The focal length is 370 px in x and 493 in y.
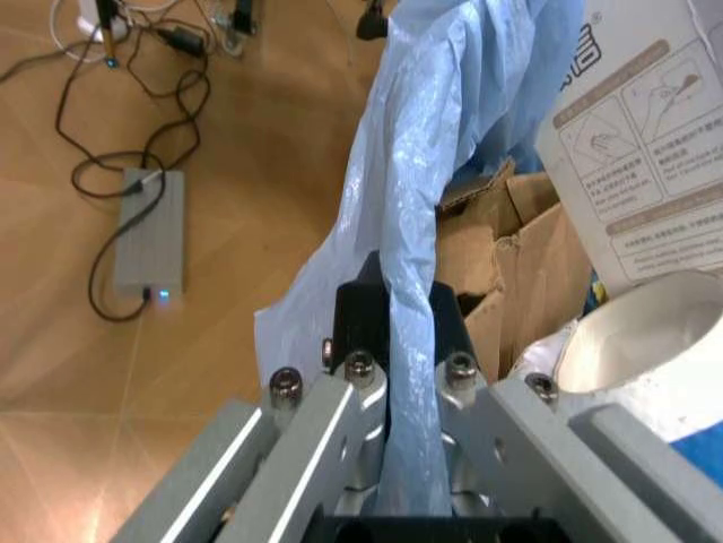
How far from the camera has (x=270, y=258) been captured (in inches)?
38.81

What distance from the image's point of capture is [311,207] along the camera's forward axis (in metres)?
1.101

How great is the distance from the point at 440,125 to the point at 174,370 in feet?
2.751

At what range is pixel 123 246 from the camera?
0.823m

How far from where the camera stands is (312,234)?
41.84 inches

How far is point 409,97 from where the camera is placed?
95 millimetres

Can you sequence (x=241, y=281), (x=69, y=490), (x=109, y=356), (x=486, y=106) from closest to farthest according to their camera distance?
(x=486, y=106) < (x=69, y=490) < (x=109, y=356) < (x=241, y=281)

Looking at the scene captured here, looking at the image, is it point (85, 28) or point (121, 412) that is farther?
point (85, 28)

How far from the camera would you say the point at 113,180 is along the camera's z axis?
0.919 meters

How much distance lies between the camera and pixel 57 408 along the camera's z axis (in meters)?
0.697

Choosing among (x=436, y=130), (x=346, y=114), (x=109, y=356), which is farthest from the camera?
(x=346, y=114)

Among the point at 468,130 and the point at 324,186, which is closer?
the point at 468,130

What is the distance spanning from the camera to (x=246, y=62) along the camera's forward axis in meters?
1.259

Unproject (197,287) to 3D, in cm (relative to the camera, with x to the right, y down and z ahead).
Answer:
(-39.1, 2.3, 88.5)

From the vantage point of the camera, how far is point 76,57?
102.7cm

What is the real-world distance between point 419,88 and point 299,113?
122.9 cm

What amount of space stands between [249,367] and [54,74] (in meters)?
0.826

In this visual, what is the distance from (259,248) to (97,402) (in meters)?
0.440

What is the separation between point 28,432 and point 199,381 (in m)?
0.295

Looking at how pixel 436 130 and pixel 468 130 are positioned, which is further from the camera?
pixel 468 130

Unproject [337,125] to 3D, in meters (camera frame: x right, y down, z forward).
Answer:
(-0.073, -0.398, 1.288)

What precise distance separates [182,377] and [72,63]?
2.561 feet

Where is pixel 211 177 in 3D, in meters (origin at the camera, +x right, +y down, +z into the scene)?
(-0.413, -0.208, 1.026)
